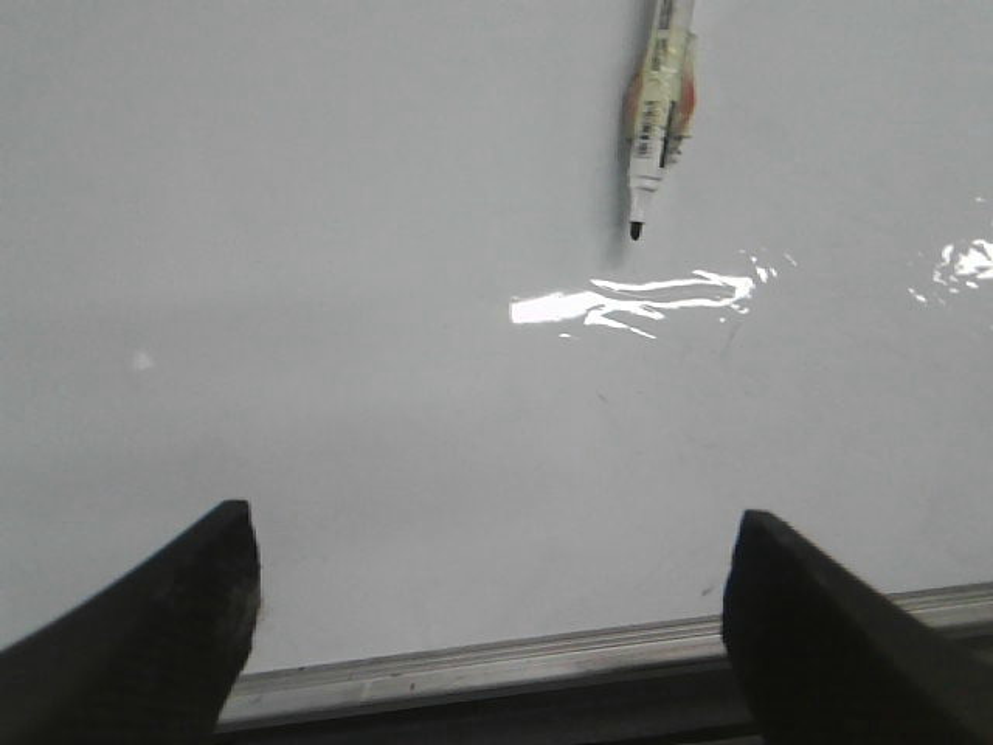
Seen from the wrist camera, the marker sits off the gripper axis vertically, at 5 centimeters up.
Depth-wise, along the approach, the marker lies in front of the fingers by 23 centimeters.
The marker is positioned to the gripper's right.
